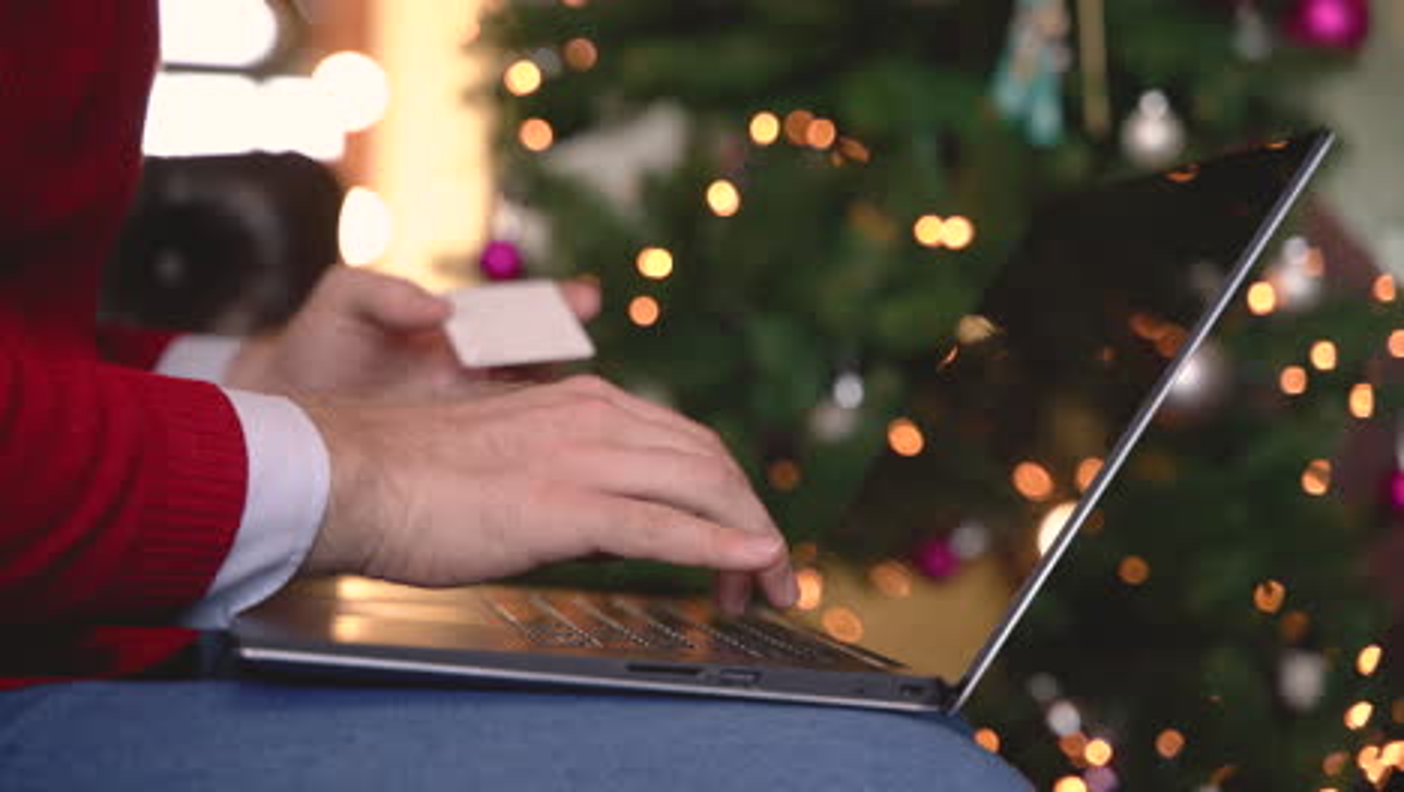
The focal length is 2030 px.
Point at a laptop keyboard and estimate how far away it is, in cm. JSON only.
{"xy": [649, 628], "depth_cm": 65.7}
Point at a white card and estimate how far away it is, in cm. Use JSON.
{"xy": [514, 325], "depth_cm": 77.0}
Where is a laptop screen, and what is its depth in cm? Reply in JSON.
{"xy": [1048, 397], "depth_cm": 74.1}
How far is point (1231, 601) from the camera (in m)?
0.985
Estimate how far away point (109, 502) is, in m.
0.564
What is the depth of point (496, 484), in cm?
60.7
